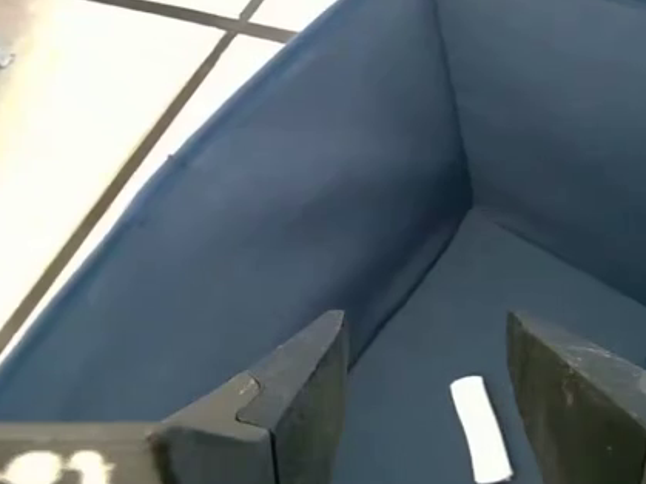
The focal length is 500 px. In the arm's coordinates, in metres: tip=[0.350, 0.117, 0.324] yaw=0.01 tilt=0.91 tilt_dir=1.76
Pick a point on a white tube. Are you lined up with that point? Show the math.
White tube: at (480, 424)
Where the gripper would land, going straight down: (491, 480)
Error right in the image ≈ -0.005 m
Error up in the image ≈ 0.040 m
Image right, in the arm's axes = (cos(yaw), sin(yaw)) = (cos(0.01), sin(0.01)) = (1.000, 0.010)
Image up, in the arm's axes = (-sin(yaw), cos(yaw)) = (-0.010, 1.000)
Move = error right × image right + error up × image up = -0.005 × (1.000, 0.010) + 0.040 × (-0.010, 1.000) = (-0.005, 0.040) m
Target = tip + move = (0.350, 0.117) + (-0.005, 0.040) = (0.345, 0.157) m
Length of the move = √((-0.005)² + 0.040²) = 0.040 m
Lined up (within 0.02 m)? 0.040 ≥ 0.02, so no
